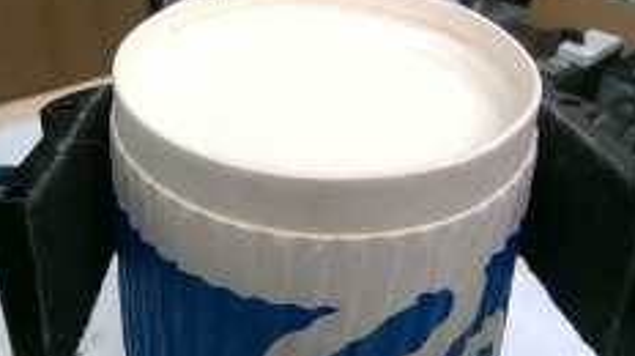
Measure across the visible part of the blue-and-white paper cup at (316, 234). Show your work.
True size ~ 5.4 cm
Endpoints: (121, 234), (515, 234)
Size in pixels = 515 - 121 = 394 px
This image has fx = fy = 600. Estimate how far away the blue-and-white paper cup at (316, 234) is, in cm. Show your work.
Depth = focal length * true size / size in pixels = 600 * 5.4 / 394 = 8.2 cm
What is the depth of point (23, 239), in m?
0.072
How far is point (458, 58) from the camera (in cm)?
9.3
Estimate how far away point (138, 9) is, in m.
2.122
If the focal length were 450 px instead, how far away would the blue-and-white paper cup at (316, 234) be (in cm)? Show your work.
Depth = focal length * true size / size in pixels = 450 * 5.4 / 394 = 6.2 cm
